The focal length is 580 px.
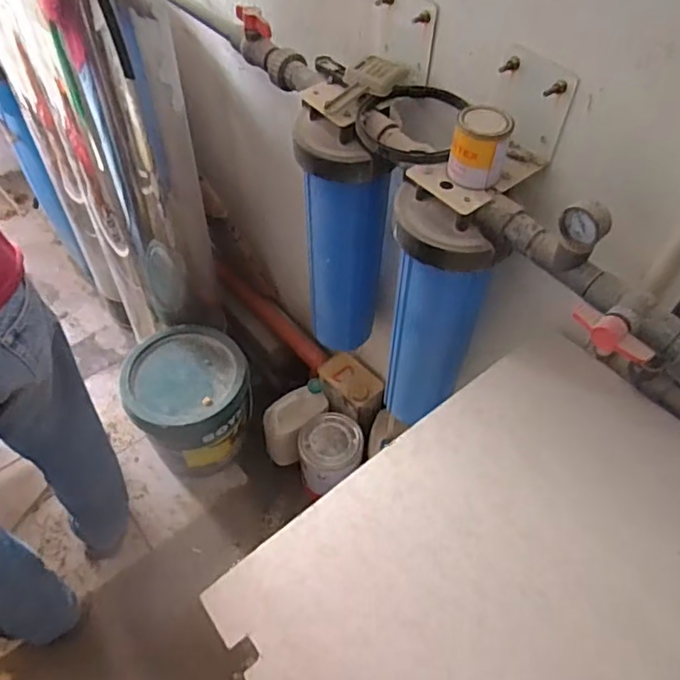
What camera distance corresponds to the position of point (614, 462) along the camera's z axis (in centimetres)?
76.6

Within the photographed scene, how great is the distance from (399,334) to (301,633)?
506 millimetres

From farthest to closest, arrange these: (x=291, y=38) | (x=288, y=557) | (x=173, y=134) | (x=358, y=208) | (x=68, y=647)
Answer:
(x=68, y=647), (x=173, y=134), (x=291, y=38), (x=358, y=208), (x=288, y=557)

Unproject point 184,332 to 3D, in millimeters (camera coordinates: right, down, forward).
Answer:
(-410, -21, 1522)

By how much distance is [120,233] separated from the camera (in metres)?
1.402

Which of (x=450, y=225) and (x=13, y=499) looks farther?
(x=13, y=499)

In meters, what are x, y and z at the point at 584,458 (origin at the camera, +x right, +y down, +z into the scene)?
(0.330, 0.160, 0.777)

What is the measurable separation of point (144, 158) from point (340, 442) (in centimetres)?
81.8

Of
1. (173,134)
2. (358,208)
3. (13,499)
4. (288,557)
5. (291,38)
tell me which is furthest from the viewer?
(13,499)

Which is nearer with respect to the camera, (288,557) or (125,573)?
(288,557)

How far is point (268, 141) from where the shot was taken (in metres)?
1.520

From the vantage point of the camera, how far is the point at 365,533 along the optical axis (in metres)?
0.748

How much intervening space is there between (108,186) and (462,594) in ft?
3.599

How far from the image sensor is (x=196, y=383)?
141.3cm

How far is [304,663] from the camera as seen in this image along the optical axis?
68.0 cm

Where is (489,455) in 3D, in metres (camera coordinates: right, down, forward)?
(0.207, 0.160, 0.794)

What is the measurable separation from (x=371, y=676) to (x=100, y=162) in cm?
110.4

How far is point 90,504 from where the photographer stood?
51.16 inches

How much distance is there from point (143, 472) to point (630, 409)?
130.4 centimetres

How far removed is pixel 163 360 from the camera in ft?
4.828

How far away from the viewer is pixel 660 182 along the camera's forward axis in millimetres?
701

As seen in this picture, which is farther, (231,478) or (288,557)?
(231,478)

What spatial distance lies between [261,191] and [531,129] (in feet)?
3.325
